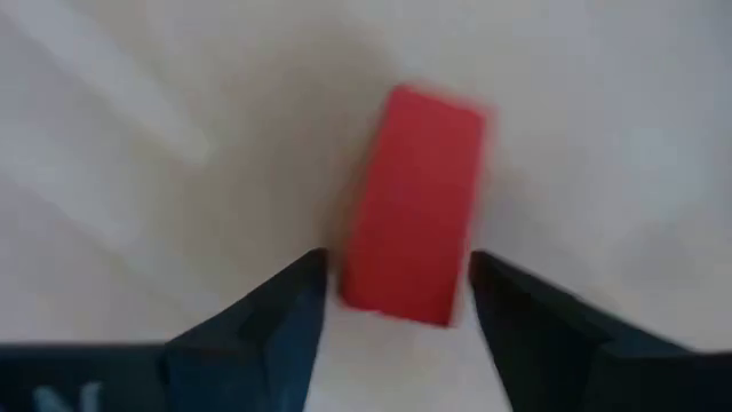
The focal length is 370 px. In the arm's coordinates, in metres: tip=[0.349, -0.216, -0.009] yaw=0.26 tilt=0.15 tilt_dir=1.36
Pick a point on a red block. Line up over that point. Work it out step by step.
Red block: at (407, 244)
Where the gripper would land: (400, 266)
Gap right in the picture ~ -0.001 m
Gap up in the picture ~ 0.012 m
Picture right, in the arm's axes = (cos(yaw), sin(yaw)) = (cos(0.26), sin(0.26)) = (0.966, 0.257)
Picture up, in the arm's axes = (-sin(yaw), cos(yaw)) = (-0.257, 0.966)
Move = gap right * picture right + gap up * picture up = -0.001 * (0.966, 0.257) + 0.012 * (-0.257, 0.966) = (-0.004, 0.011) m
New position = tip + move = (0.349, -0.216) + (-0.004, 0.011) = (0.345, -0.205) m
Distance to move = sqrt((-0.004)**2 + 0.011**2) = 0.012 m
Lined up to begin with (within 0.02 m)? 0.012 < 0.02, so yes
